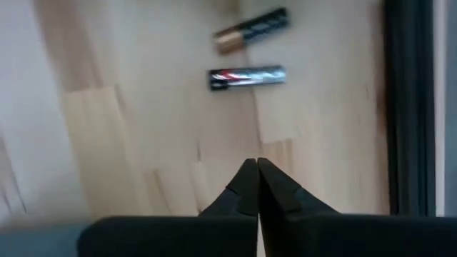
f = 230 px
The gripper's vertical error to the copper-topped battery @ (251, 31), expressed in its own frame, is 6 cm up.
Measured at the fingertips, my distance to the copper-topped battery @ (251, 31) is 9 cm.
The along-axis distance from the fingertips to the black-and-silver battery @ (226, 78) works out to 5 cm.
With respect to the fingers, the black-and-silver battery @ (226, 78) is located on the left.
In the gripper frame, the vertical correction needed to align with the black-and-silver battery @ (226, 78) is 3 cm up.
